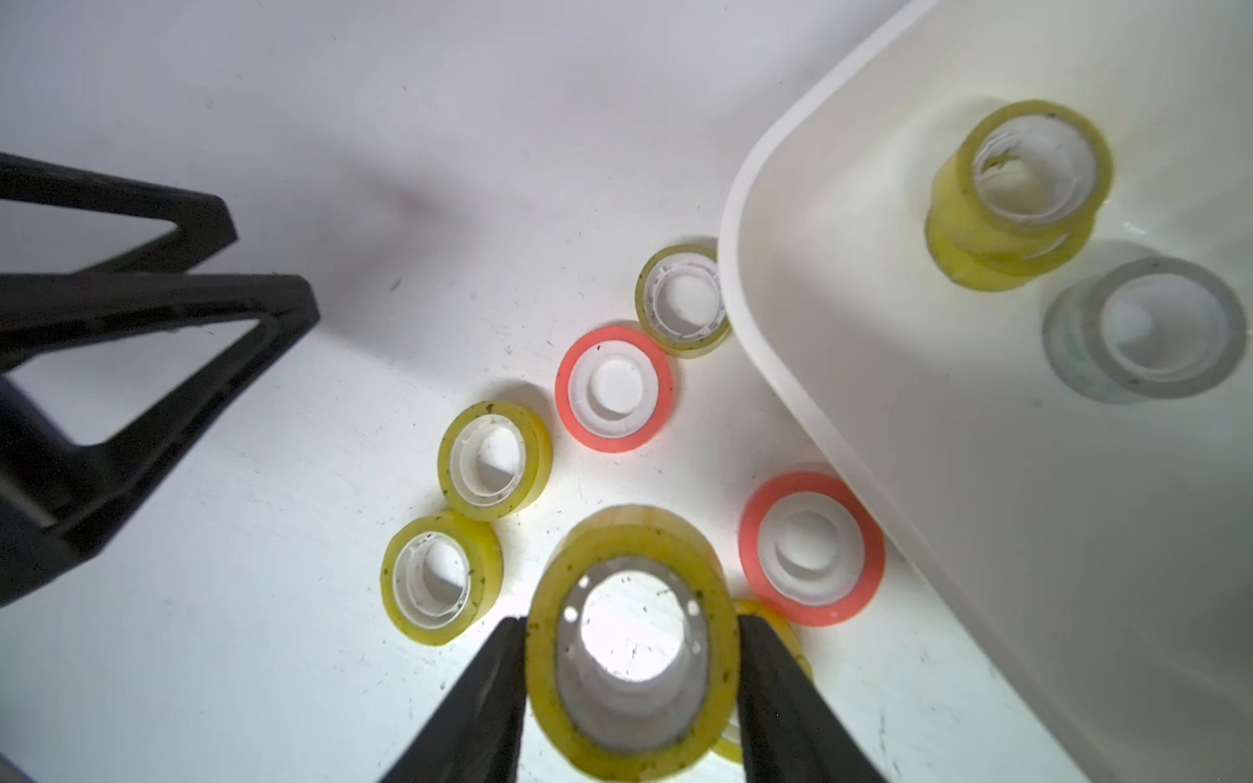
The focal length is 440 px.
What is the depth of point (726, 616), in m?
0.081
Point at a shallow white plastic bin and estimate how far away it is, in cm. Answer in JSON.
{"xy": [1067, 512], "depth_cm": 16.3}
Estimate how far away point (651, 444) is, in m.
0.192
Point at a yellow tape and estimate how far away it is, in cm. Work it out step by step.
Position in the image: (480, 501)
Edge pixels: (440, 449), (549, 473)
Span in pixels = √((549 - 440)² + (473 - 449)²) = 112 px
Physical span ≈ 4.8 cm
Depth = focal length · physical span / span in pixels = 440 · 4.8 / 112 = 18.9 cm
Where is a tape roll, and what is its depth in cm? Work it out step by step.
Position in the image: (628, 729)
Edge pixels: (526, 643), (739, 643)
Span in pixels = 739 - 526 = 213 px
Physical span ≈ 3.9 cm
Depth = focal length · physical span / span in pixels = 440 · 3.9 / 213 = 8.1 cm
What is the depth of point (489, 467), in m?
0.202
